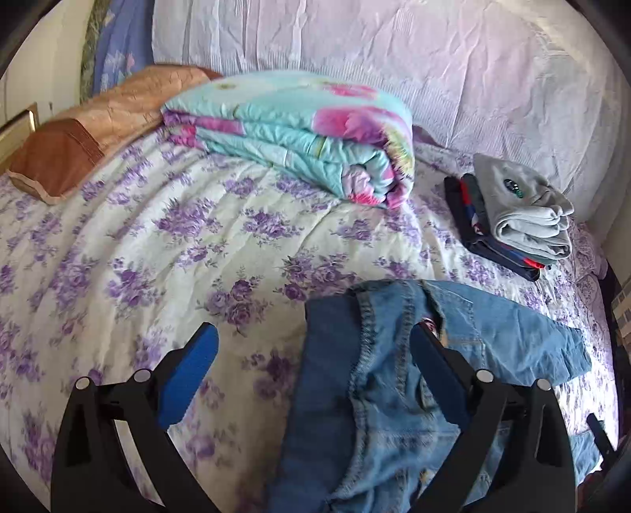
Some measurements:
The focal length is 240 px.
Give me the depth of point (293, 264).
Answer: About 0.235 m.
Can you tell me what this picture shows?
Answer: An open black gripper with blue pads is above a bed with a purple floral sheet, where denim clothing, a folded colourful blanket, a brown pillow and some folded grey and dark clothes are lying.
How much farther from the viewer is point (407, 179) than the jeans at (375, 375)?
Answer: About 0.157 m.
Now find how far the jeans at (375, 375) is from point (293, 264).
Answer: About 0.130 m.
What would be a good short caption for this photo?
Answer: Clothes and a folded blanket on a floral bedsheet.
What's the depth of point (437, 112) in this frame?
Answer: About 0.533 m.
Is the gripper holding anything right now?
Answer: No, its jaws are open and nothing is held between them.
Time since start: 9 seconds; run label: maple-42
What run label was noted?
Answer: maple-42
